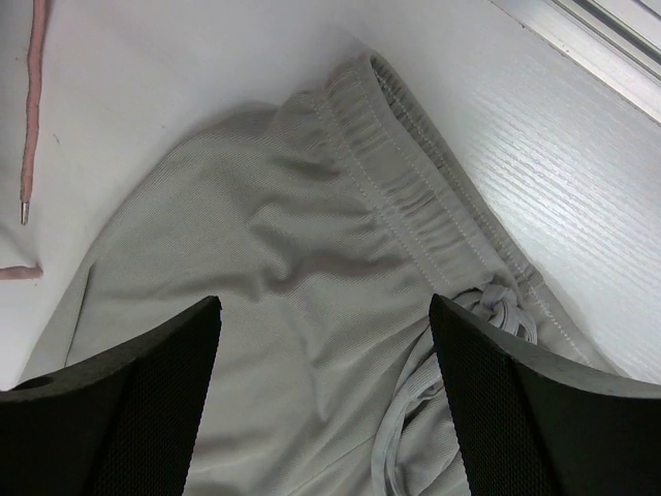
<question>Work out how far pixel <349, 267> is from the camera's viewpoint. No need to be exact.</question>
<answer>~0.21 metres</answer>
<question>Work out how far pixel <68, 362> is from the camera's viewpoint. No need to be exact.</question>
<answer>~0.30 metres</answer>
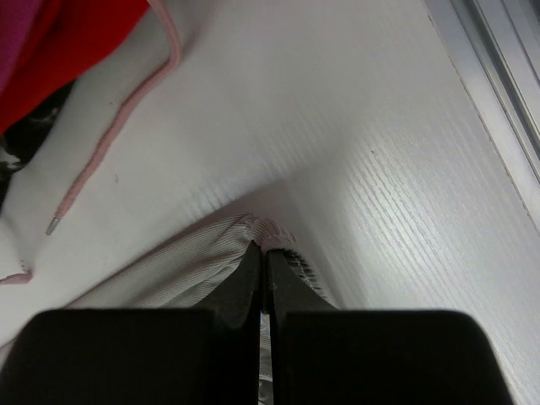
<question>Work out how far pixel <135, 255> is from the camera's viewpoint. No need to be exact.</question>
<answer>~0.21 metres</answer>
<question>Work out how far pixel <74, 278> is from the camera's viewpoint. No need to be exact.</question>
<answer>~0.22 metres</answer>
